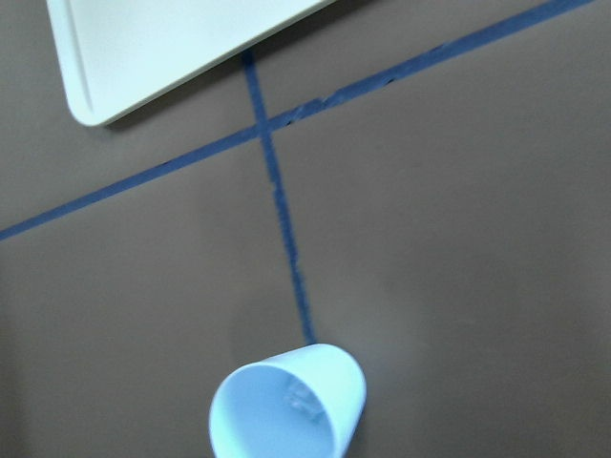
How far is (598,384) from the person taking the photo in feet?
0.799

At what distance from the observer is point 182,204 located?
357 millimetres

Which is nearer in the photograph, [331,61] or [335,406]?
[335,406]

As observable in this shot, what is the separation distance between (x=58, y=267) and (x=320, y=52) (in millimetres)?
312

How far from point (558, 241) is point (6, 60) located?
519 mm

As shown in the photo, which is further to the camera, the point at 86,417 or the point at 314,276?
the point at 86,417

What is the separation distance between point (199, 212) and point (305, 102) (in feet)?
0.395

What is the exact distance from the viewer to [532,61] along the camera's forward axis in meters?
0.255

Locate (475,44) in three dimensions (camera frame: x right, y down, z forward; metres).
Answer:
(0.102, -0.111, 0.267)

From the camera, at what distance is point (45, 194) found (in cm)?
42.3

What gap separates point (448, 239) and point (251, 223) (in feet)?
0.465

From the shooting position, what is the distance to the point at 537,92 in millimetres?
253

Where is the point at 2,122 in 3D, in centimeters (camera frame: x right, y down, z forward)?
(-31.0, -10.7, 44.8)

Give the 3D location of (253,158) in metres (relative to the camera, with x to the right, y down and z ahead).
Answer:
(-0.040, -0.051, 0.330)

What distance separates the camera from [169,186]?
0.362 metres

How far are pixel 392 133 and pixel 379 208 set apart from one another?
0.050m

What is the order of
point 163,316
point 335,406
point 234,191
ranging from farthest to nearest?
point 163,316, point 234,191, point 335,406

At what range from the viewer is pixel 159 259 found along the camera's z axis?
36.7cm

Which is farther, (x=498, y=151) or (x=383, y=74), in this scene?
(x=383, y=74)

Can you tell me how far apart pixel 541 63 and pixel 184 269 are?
286 millimetres

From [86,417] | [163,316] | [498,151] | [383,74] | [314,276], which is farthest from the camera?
[86,417]

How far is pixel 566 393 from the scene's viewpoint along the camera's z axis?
0.250 m

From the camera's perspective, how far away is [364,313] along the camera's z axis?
11.68 inches
